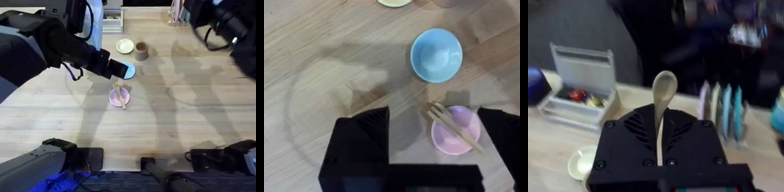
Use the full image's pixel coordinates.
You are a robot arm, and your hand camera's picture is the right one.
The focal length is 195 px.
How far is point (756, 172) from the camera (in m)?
0.405
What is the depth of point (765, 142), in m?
0.455
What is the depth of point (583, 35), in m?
2.927
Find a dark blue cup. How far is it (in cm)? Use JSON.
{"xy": [529, 85], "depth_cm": 54.4}
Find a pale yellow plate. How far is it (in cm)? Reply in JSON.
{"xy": [582, 161], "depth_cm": 43.9}
